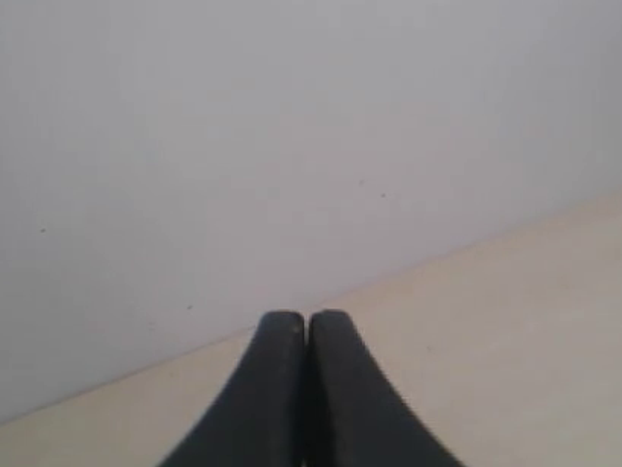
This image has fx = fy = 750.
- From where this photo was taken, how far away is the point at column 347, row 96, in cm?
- 62.3cm.
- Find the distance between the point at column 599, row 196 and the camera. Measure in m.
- 0.678m.
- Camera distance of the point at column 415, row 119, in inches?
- 25.0in.
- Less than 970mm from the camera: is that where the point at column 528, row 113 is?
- Yes.
